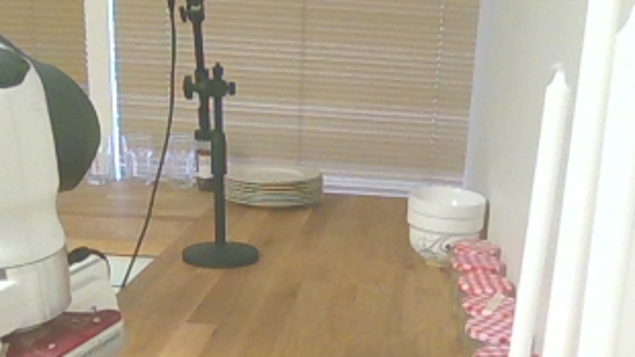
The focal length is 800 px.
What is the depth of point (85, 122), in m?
0.62
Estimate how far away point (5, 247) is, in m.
0.52
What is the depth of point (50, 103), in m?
0.61
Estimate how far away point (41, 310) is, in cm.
54.8
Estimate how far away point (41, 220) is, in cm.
53.4
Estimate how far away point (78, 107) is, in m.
0.62
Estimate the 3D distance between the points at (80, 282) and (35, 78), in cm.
16.3
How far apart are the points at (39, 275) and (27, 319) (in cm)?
3.0
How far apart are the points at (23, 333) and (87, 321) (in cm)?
7.9
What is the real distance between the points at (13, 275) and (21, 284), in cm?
0.8
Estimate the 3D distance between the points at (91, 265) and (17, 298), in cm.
11.6
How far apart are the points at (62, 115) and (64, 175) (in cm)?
4.7
